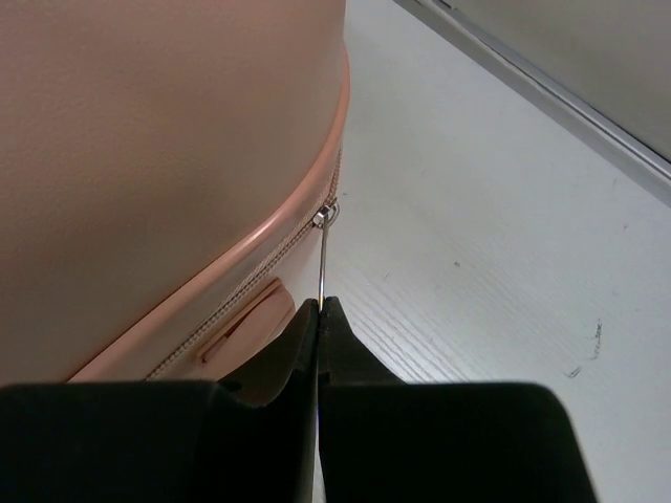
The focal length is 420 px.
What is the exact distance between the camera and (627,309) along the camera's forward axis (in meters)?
0.266

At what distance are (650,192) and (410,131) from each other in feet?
0.596

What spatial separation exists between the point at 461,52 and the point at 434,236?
0.165 m

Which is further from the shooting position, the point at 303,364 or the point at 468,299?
the point at 468,299

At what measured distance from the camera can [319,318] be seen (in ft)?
0.400

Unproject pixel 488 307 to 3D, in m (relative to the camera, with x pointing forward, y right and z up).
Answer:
(0.259, 0.094, -0.033)

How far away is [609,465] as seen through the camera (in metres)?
0.232

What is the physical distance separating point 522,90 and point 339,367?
1.047 ft

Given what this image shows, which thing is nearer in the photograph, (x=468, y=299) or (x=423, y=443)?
(x=423, y=443)

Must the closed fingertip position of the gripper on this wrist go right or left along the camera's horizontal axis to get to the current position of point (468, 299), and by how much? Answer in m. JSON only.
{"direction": "right", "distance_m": 0.087}

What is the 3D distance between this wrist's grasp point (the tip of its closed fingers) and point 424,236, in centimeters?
14.1

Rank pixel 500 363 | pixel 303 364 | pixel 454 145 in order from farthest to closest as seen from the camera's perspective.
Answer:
pixel 454 145
pixel 500 363
pixel 303 364

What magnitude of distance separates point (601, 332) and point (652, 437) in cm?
6.3

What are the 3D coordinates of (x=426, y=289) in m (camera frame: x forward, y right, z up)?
(0.260, 0.055, -0.022)

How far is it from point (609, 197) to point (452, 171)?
0.116 meters

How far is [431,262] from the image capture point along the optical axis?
26.7cm

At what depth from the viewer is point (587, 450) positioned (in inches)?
9.23

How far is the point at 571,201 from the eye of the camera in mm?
291

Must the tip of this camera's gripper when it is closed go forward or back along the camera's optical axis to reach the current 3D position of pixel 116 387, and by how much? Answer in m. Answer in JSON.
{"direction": "back", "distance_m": 0.115}

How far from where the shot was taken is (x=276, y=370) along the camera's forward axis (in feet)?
0.275

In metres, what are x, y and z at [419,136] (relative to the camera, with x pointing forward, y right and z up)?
(0.299, 0.059, 0.085)

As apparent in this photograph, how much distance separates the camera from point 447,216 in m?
0.279

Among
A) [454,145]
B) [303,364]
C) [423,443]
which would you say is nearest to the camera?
[423,443]

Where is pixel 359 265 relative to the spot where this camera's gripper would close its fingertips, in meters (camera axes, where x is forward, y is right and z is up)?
(0.113, 0.019, 0.012)

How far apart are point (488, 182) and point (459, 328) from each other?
0.108 m

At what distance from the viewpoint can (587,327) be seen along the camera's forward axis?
260 mm

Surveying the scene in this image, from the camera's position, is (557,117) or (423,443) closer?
(423,443)
